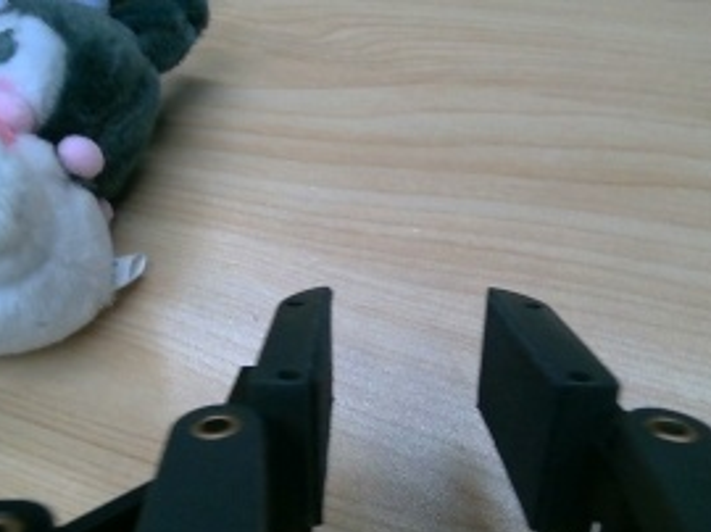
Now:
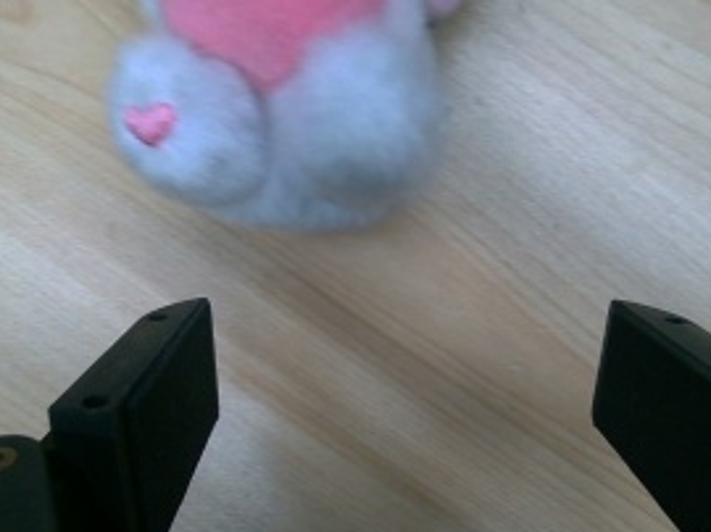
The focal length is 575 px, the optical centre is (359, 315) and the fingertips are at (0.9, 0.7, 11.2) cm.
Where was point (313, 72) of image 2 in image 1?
out of view
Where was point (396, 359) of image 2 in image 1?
[120, 469]
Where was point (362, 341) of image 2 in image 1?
[84, 460]
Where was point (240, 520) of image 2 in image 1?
out of view
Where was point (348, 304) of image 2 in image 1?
[72, 430]
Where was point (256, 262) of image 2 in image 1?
out of view
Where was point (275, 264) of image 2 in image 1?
[0, 413]
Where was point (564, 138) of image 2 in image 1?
[253, 260]
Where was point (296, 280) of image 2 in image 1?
[19, 421]
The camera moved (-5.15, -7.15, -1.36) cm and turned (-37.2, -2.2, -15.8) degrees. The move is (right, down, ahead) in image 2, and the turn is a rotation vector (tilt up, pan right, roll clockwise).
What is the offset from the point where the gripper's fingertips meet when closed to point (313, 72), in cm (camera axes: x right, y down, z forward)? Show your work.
Match in image 1: out of view, so can't triangulate
Depth by eye: about 7.4 cm
Right of the camera = (x - centre x) * depth / focal length = (313 - 359) * 7.4 / 575 = -0.6 cm
Down from the camera = (y - centre y) * depth / focal length = (72 - 315) * 7.4 / 575 = -3.1 cm
From the fingertips = (right, down, depth) - fingertips = (-0.6, -3.1, 7.4) - (0.9, 0.7, 11.2) = (-1.5, -3.8, -3.8) cm
Between the fingers? no
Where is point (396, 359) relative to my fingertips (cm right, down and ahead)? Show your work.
Match in image 1: (120, 469)
Lens distortion: small
With the camera's turn undone = (120, 469) rotated by (37.2, 2.2, 15.8) degrees = (148, 10)
Parallax in y = 10 - 359 = -349 px
Pixels from centre = 10 - 315 = -305 px
Depth = (focal length * move down - pixels from centre * move ahead) / parallax = (575 * (-7.15) - (-305) * (-1.36)) / (-349) = (-4111.25 - 414.8) / (-349) = -4526.05 / (-349) = 13.0 cm
Right of the camera = (x - centre x) * depth / focal length = (396 - 359) * 13.0 / 575 = 0.8 cm
Down from the camera = (y - centre y) * depth / focal length = (359 - 315) * 13.0 / 575 = 1.0 cm
From the fingertips = (right, down, depth) - fingertips = (0.8, 1.0, 13.0) - (0.9, 0.7, 11.2) = (-0.1, 0.3, 1.8) cm
Between the fingers? no
